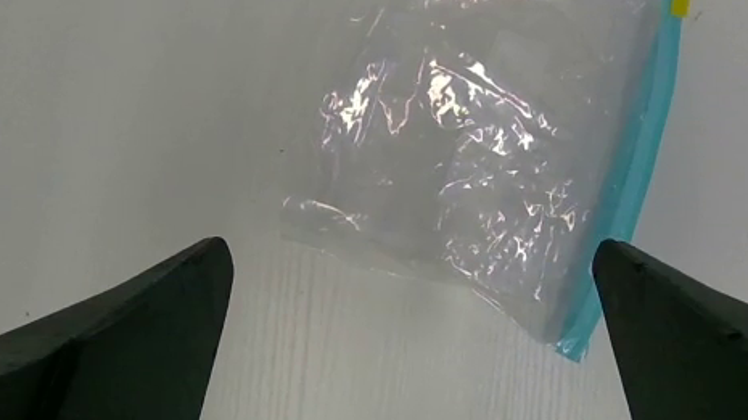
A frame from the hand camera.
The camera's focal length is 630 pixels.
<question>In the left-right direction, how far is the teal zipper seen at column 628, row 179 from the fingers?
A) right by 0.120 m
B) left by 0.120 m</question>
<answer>A)</answer>
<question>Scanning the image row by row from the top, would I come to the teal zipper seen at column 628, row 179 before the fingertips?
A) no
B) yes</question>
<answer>B)</answer>
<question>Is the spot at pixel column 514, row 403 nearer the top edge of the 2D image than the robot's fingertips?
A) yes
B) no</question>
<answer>B)</answer>
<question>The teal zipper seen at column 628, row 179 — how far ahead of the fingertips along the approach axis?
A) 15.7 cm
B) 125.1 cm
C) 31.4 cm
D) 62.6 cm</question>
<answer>A)</answer>
